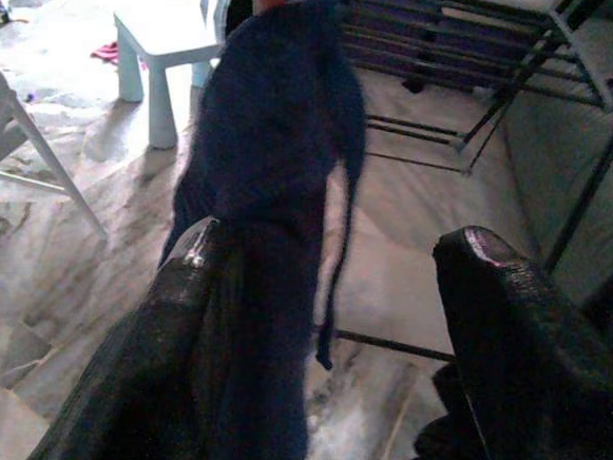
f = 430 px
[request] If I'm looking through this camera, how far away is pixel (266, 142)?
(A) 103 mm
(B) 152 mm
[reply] A
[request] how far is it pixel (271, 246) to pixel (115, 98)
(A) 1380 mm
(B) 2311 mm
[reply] A
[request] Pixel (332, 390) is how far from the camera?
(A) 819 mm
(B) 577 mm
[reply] A
